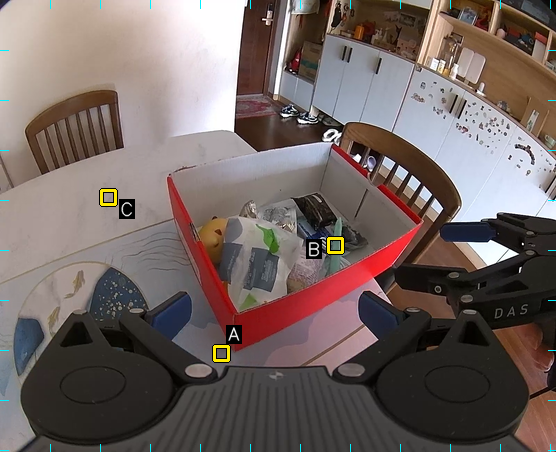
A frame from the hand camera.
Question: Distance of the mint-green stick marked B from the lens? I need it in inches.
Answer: Around 13.9 inches

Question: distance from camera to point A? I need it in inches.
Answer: Around 10.8 inches

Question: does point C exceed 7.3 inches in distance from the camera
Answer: Yep

